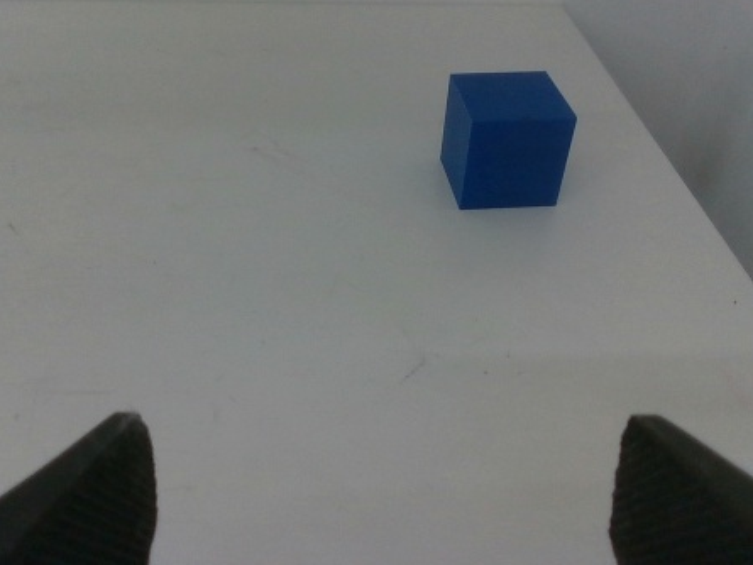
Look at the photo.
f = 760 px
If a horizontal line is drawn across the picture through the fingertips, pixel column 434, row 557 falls below it.
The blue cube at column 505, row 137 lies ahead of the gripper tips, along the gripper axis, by 25.7 cm.
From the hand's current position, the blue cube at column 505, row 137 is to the right.
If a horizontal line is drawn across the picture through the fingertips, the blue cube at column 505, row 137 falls above it.
